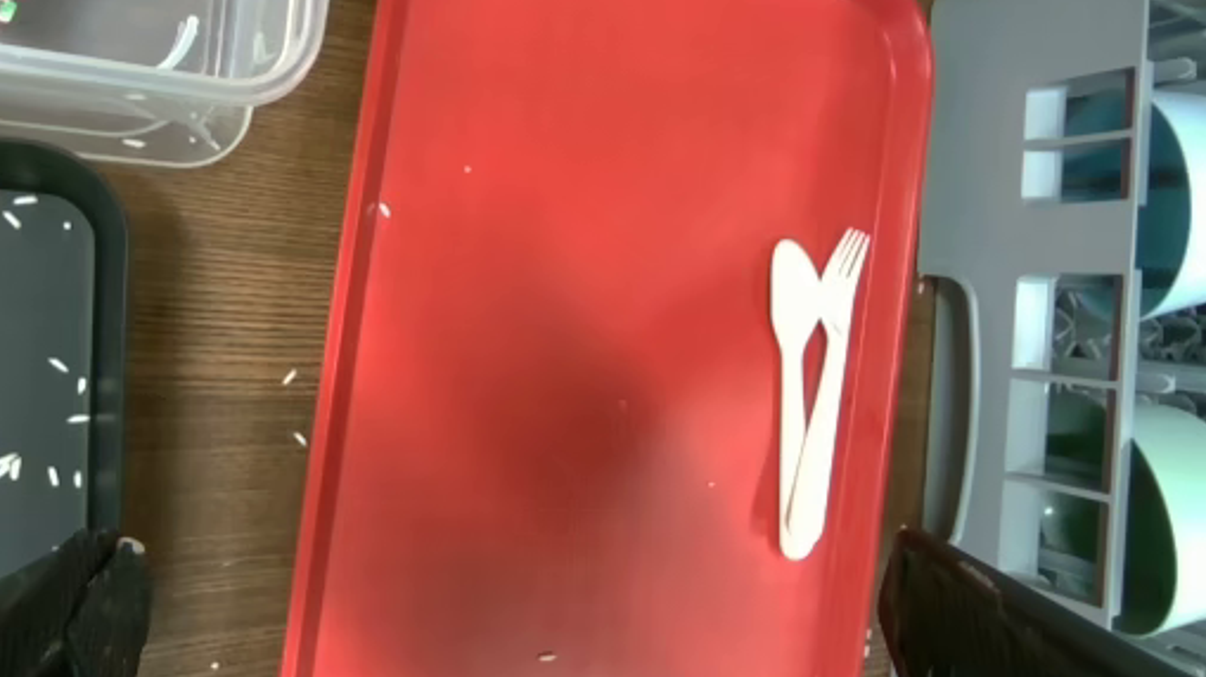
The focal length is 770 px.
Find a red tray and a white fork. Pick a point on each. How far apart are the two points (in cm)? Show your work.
Red tray: pixel (648, 105), depth ≈ 33.8 cm
White fork: pixel (842, 271), depth ≈ 38.8 cm
Difference across the image ≈ 12.9 cm
Depth difference = 38.8 − 33.8 = 5.0 cm
Total distance = √(difference across the image² + depth difference²) = √(12.9² + 5.0²) = 13.8 cm
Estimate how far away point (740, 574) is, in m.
0.371
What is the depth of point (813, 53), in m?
0.382
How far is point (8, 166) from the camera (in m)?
0.225
